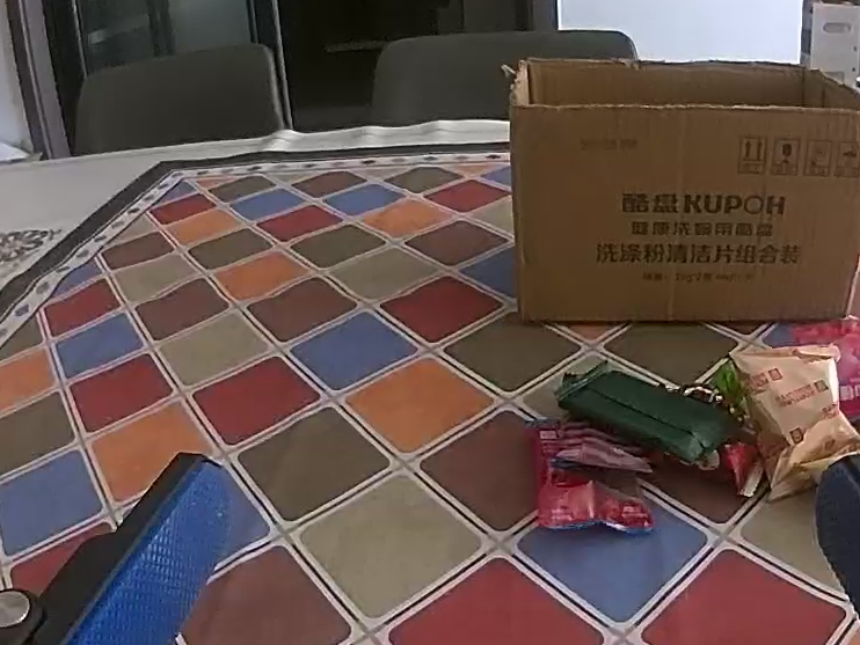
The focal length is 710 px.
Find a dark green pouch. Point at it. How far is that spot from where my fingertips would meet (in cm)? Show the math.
Where the fingertips would meet: at (521, 443), depth ≈ 13.1 cm
Dark green pouch: at (689, 429), depth ≈ 33.4 cm
Forward = object depth − fingertip depth = 33.4 − 13.1 = 20.3 cm
Right of the fingertips ≈ 8.1 cm
Down from the fingertips ≈ 4.9 cm
Distance = √(forward² + right² + down²) = √(20.3² + 8.1² + 4.9²) = 22.4 cm
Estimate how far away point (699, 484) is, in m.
0.34
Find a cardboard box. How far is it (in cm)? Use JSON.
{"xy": [669, 193], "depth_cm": 42.6}
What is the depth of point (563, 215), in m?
0.44
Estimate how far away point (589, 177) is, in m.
0.42
